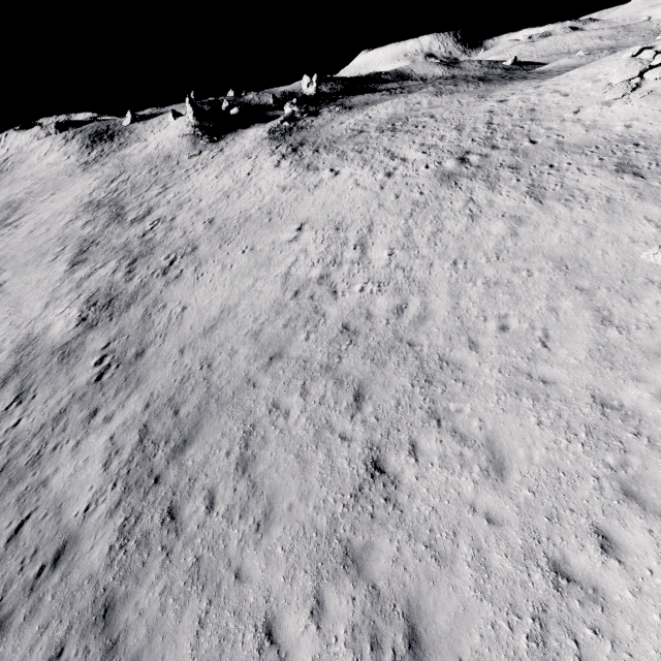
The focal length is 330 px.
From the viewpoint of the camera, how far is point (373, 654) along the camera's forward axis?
6133 millimetres

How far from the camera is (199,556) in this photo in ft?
26.7

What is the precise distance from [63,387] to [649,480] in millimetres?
19556

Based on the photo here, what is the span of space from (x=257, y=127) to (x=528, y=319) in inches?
1843

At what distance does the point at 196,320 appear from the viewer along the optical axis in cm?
1587

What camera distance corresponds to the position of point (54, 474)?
1096 cm

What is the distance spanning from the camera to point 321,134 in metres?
36.7

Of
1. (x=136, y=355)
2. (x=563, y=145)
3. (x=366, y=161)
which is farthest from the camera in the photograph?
(x=366, y=161)

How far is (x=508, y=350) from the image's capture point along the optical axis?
10.3 m

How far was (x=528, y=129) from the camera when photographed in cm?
2075

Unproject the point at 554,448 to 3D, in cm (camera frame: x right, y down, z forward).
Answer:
(534, 283, 790)

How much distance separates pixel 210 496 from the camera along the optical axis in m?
9.27

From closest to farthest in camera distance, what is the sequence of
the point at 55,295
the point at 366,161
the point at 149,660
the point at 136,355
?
the point at 149,660, the point at 136,355, the point at 55,295, the point at 366,161

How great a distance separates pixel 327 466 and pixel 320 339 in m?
5.23

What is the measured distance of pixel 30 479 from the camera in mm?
10984

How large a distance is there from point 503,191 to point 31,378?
80.3ft

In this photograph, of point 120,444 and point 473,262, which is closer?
point 120,444

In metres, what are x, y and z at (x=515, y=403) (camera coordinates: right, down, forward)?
(5.07, 1.99, 9.03)

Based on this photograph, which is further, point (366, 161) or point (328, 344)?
point (366, 161)

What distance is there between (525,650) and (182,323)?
1578 centimetres

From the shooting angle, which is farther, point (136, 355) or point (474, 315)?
point (136, 355)

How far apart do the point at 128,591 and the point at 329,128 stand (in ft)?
140

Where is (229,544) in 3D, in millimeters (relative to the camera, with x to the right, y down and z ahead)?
(-2495, 5309, 8188)
